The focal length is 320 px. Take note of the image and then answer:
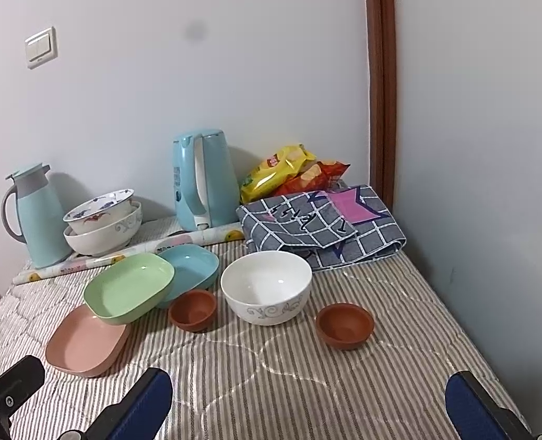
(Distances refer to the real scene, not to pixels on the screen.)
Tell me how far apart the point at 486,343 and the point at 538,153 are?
13.70 inches

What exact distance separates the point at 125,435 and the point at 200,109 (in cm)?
72.5

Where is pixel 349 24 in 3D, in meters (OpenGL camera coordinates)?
(0.168, 0.485, -0.661)

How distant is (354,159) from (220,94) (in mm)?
374

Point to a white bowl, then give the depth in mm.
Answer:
(266, 287), 456 mm

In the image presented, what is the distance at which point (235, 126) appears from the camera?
29.03 inches

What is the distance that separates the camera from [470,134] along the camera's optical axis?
45.6 centimetres

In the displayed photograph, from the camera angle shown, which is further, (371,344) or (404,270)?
(404,270)

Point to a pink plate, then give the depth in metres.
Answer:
[86,339], 0.417 metres

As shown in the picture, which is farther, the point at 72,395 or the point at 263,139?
the point at 263,139

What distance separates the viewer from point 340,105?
74.7 cm

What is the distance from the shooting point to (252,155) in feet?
2.533

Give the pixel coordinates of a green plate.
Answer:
[129,288]

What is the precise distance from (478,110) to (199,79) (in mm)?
570

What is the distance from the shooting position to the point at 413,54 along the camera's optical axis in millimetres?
575

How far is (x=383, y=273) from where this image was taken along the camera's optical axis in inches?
19.29

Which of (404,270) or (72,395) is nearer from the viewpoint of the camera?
(72,395)

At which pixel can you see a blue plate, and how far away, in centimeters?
[193,266], 55.4 centimeters

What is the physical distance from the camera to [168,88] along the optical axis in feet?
2.222

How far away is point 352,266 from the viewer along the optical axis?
0.515 meters

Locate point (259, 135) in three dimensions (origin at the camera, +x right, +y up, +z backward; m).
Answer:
(-0.031, 0.202, -0.754)
